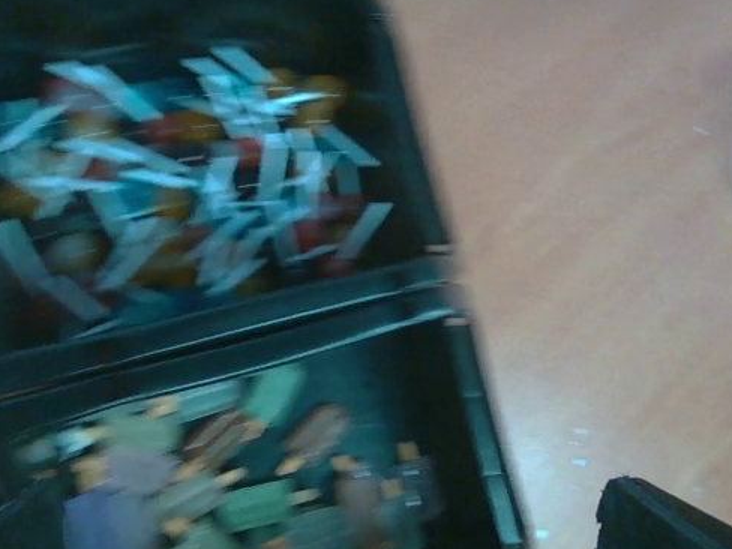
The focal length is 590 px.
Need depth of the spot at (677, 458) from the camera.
32.6 cm.
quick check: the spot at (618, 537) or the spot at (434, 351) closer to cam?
The spot at (618, 537).
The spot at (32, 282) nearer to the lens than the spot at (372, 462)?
Yep.
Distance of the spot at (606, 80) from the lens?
34.9 cm.
